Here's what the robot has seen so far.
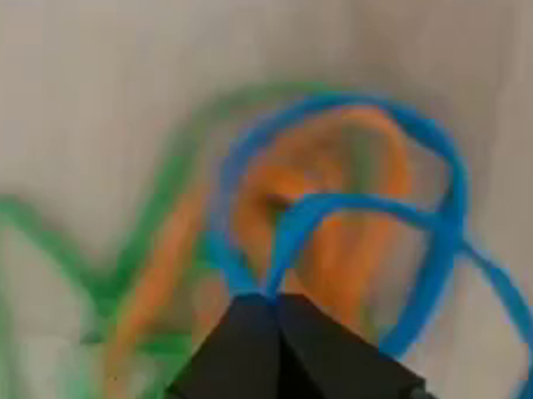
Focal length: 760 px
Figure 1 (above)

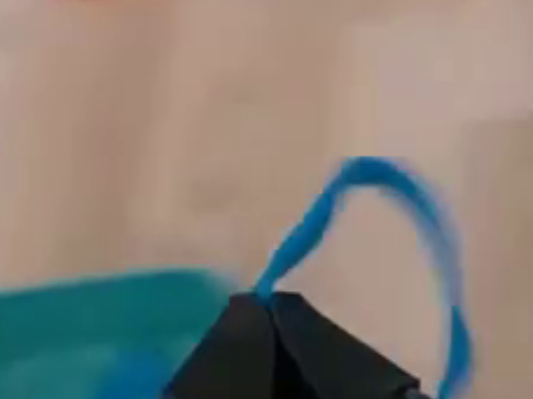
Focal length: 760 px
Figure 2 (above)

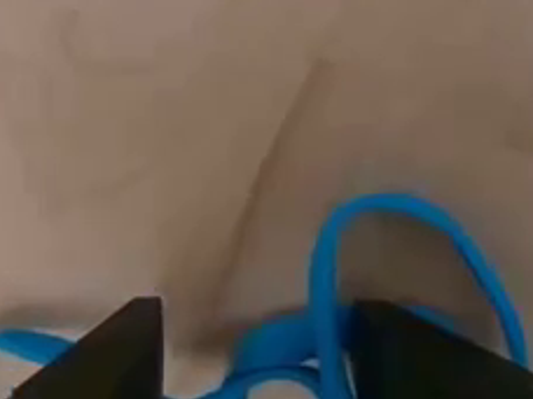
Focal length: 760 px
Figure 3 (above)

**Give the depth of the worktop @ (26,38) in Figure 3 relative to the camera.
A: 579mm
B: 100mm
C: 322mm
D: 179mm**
B

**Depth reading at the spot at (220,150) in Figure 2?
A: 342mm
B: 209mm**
A

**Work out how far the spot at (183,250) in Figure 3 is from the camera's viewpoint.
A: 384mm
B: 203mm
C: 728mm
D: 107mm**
D

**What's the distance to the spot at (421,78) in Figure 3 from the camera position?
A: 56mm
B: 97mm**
B

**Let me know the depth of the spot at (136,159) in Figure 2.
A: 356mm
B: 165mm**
A

